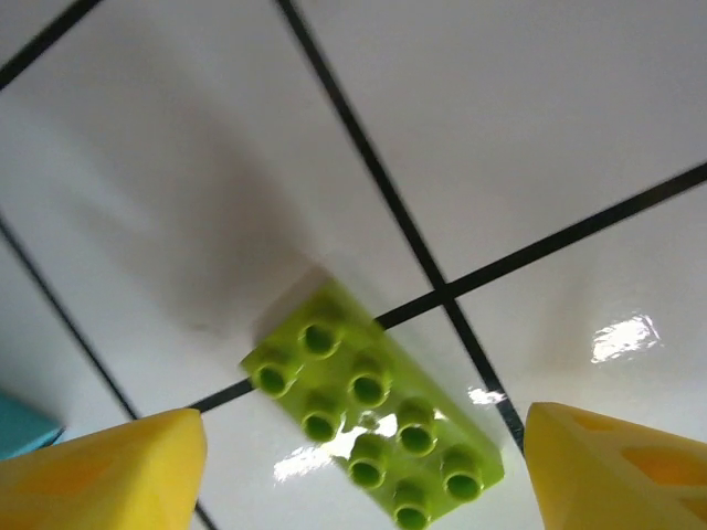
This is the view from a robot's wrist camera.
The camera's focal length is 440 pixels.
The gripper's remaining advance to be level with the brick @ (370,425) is 0.4 in.
